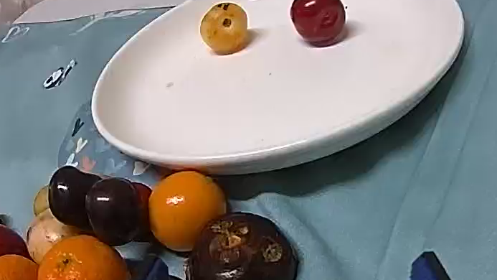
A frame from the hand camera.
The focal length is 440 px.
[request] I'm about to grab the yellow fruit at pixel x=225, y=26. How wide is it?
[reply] 0.038 m
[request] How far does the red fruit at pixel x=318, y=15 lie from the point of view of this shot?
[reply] 0.297 m
